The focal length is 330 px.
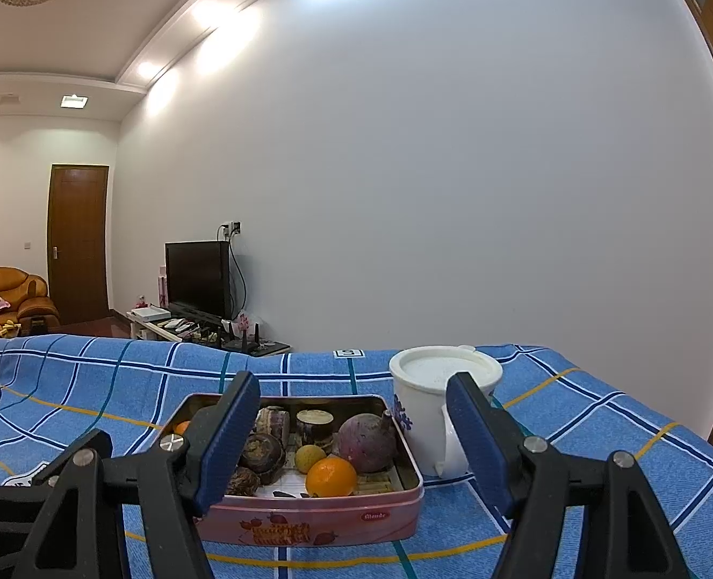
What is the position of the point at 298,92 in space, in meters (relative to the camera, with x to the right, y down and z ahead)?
(-0.307, -1.056, 1.519)

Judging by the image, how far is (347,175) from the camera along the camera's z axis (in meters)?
1.41

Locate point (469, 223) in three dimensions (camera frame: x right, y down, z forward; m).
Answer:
(0.410, -0.238, 1.130)

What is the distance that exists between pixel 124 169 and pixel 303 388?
421.2 centimetres

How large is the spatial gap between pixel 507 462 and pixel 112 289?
15.610 feet

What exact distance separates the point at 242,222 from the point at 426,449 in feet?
5.91

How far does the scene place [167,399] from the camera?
12.79 inches

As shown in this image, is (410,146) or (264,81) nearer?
(410,146)

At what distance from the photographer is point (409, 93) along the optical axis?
1.19 metres

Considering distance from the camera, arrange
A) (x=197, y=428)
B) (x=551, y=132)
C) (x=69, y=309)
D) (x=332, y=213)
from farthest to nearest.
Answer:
(x=69, y=309) > (x=332, y=213) > (x=551, y=132) > (x=197, y=428)

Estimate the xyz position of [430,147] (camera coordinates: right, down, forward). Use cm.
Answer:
(28.9, -55.2, 117.8)

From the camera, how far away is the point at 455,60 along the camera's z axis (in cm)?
105.3

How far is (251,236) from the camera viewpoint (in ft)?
5.83

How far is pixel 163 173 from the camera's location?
242.5 centimetres

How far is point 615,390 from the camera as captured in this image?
9.87 inches

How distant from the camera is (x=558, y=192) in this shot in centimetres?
93.2

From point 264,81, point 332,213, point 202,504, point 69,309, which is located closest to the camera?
point 202,504

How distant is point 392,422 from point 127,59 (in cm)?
398.7

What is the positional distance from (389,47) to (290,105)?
62.4 cm

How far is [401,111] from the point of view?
1.23 m

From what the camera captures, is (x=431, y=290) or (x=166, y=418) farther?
(x=431, y=290)

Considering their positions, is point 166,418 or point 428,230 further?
point 428,230

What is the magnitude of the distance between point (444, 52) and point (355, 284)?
108.8 cm
